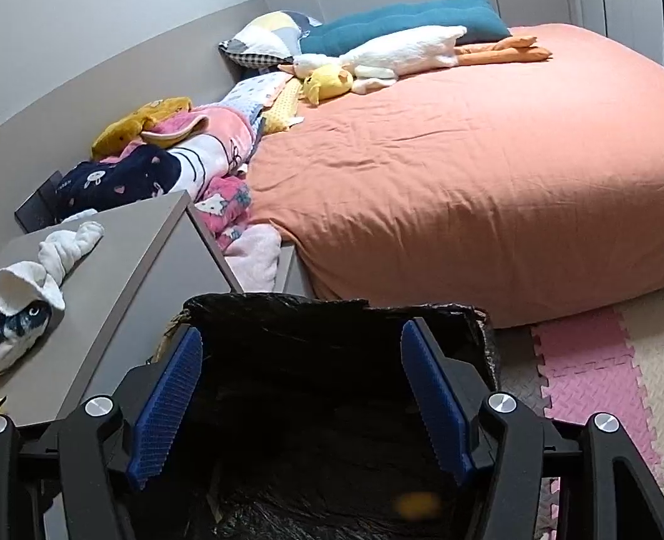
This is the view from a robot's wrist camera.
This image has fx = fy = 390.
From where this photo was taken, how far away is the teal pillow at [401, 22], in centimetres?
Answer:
149.4 centimetres
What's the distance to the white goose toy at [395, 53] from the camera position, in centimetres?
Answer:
132.4 centimetres
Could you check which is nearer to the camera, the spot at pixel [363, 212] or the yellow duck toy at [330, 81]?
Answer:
the spot at pixel [363, 212]
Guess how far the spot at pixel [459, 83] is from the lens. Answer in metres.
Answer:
1.181 metres
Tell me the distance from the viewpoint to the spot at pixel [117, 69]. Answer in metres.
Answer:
0.907 metres
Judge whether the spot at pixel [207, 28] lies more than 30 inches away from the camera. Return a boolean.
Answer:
true
